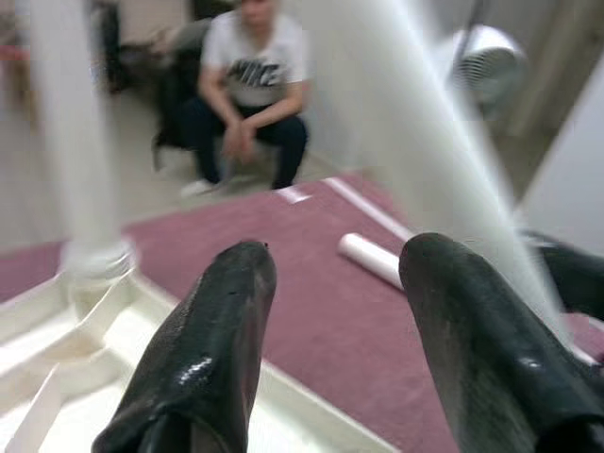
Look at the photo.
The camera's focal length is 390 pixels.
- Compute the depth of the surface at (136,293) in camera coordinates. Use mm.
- 357 mm, roughly.
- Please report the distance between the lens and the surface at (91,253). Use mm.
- That's 346 mm.
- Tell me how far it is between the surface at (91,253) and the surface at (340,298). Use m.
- Around 0.264 m, point to point.
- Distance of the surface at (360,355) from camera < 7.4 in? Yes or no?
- no
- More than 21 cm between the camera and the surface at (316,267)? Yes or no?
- yes
